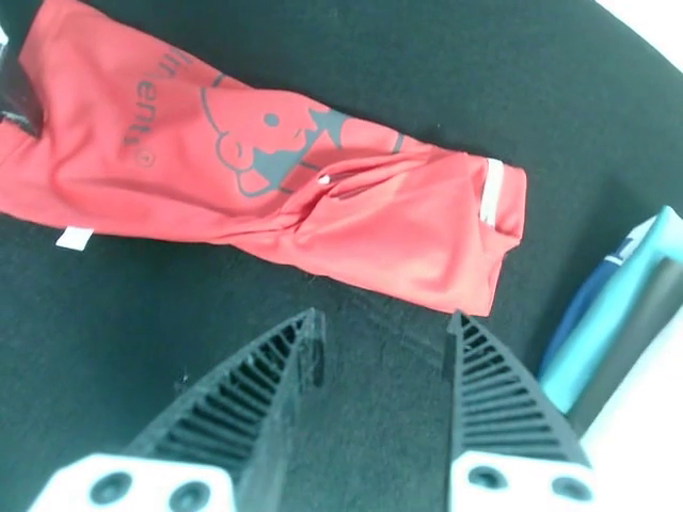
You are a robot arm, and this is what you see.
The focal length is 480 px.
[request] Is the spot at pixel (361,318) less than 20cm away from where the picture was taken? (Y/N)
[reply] N
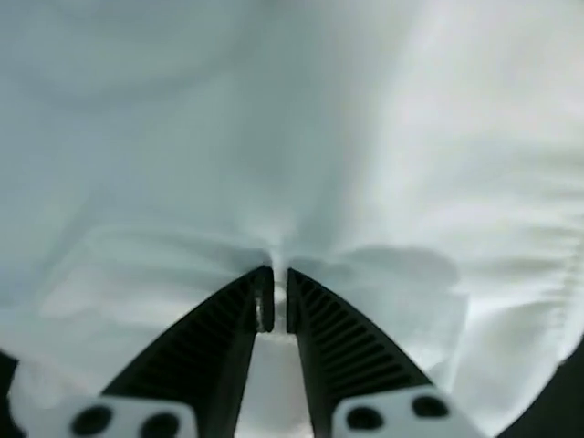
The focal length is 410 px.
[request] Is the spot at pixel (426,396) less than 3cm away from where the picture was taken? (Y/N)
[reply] N
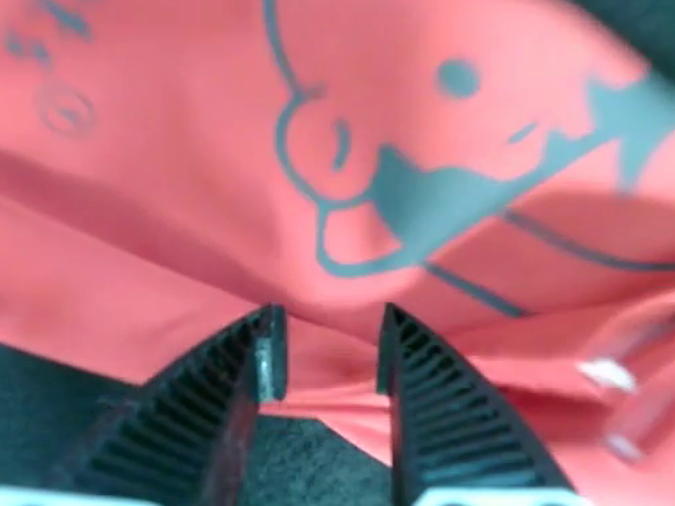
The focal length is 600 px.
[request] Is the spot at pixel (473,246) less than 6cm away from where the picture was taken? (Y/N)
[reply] N
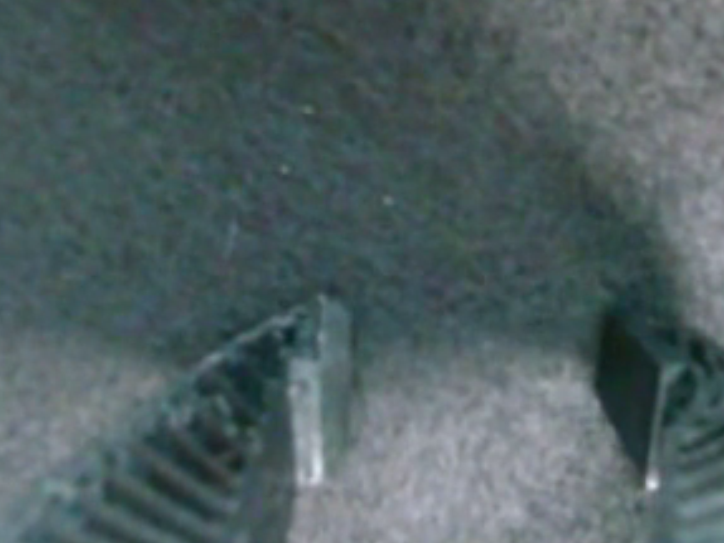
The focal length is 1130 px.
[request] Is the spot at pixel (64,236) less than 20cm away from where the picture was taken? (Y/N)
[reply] Y
